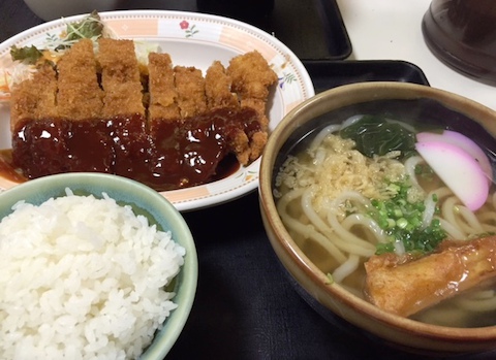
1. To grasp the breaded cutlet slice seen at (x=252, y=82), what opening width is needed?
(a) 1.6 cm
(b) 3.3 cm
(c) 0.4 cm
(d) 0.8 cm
b
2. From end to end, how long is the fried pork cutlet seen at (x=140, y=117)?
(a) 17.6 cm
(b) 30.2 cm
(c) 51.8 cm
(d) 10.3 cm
a
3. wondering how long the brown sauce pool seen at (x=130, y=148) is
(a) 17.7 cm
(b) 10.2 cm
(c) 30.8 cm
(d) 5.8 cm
a
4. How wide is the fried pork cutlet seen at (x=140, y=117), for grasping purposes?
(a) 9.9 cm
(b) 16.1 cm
a
